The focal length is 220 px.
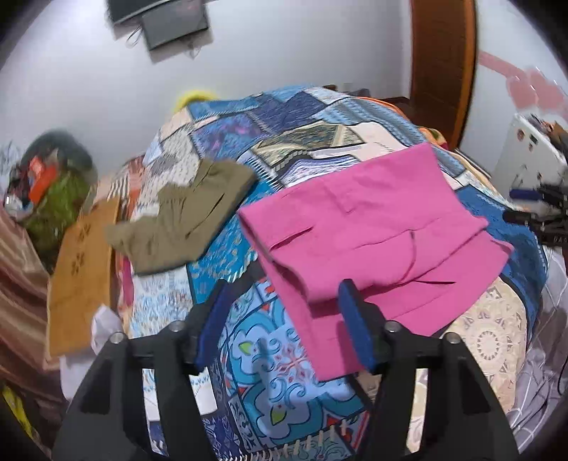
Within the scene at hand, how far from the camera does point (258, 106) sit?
0.684 metres

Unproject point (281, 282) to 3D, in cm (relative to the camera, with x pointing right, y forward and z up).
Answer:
(-0.3, 20.2, -5.1)

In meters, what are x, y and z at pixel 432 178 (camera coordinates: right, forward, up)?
(0.239, 0.289, 0.081)

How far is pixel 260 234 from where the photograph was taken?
0.717 ft

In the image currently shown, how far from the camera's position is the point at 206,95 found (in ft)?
4.006

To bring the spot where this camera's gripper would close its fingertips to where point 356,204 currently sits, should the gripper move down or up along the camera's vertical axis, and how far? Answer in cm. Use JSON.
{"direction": "up", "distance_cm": 6.4}

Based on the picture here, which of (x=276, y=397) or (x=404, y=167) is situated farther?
(x=404, y=167)

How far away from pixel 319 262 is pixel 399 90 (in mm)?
2584

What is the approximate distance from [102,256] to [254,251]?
0.480 metres

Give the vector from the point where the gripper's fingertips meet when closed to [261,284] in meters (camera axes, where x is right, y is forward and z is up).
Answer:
(-0.025, 0.093, -0.024)

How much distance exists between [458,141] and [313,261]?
1.570 m

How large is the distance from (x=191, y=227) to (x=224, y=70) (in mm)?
1307

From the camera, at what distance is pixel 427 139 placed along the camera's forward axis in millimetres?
444

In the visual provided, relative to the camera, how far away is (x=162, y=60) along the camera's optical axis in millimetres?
894

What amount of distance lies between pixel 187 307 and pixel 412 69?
2.617m

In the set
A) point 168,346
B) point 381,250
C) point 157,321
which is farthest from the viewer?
point 157,321

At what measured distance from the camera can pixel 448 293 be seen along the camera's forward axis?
15.4 centimetres

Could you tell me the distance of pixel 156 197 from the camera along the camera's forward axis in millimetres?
496

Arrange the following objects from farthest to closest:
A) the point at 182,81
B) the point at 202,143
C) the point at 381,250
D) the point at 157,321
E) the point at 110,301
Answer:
the point at 182,81
the point at 202,143
the point at 110,301
the point at 157,321
the point at 381,250

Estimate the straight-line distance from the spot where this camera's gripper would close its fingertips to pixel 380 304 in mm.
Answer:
90

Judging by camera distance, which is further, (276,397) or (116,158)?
(116,158)

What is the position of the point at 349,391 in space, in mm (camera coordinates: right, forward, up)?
(50, 128, -126)

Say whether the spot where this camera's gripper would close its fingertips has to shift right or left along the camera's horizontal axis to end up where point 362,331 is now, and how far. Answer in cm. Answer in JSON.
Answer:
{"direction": "right", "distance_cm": 3.2}

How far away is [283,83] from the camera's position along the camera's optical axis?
1.385 metres

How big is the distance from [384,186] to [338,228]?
11.1cm

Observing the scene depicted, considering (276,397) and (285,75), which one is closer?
(276,397)

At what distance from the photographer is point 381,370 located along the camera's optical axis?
6.0 cm
